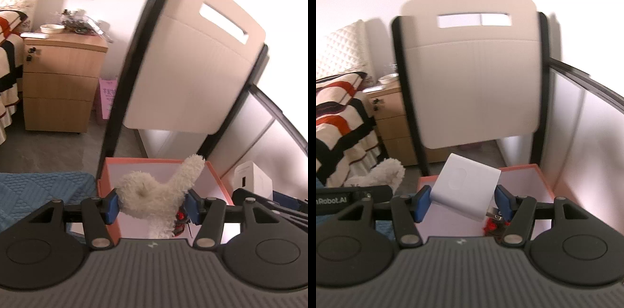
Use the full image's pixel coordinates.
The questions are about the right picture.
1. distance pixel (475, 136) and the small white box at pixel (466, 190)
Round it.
30 cm
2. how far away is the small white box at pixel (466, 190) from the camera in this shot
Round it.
14 cm
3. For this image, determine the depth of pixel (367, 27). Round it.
86 cm
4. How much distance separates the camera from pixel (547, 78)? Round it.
36 cm
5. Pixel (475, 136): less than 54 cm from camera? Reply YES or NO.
YES
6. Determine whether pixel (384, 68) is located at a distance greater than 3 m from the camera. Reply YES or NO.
NO
